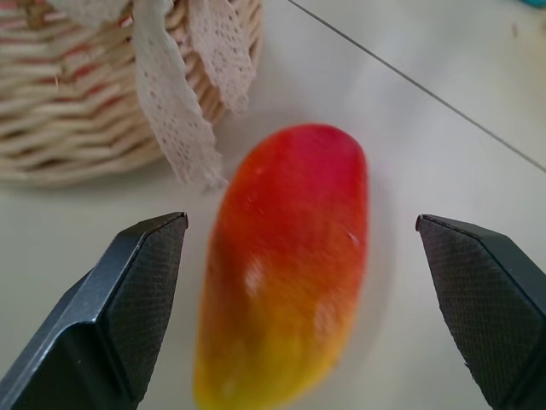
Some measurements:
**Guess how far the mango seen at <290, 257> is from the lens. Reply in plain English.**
The depth at the mango seen at <290, 257> is 4.1 inches.

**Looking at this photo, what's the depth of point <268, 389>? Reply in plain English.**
Relative to the camera, point <268, 389> sits at a depth of 3.8 inches.

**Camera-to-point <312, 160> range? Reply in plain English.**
Point <312, 160> lies at roughly 4.9 inches from the camera.

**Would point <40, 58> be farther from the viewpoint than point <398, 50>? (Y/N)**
N

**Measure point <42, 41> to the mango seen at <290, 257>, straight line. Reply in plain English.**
Going straight from point <42, 41> to the mango seen at <290, 257> covers 4.0 inches.

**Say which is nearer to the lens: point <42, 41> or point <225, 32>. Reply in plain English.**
Looking at point <42, 41> and point <225, 32>, what sits nearer the lens is point <42, 41>.

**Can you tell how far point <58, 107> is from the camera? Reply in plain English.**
By my estimate, point <58, 107> is 4.7 inches from the camera.

